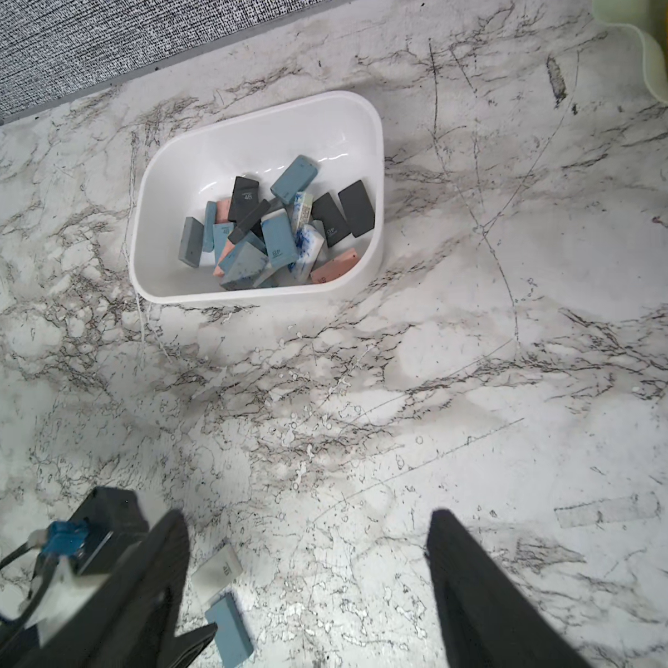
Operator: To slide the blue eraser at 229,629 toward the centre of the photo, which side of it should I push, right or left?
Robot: left
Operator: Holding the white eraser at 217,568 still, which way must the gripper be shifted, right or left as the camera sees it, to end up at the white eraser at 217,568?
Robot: left
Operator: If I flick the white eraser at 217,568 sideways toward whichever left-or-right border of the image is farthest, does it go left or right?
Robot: right
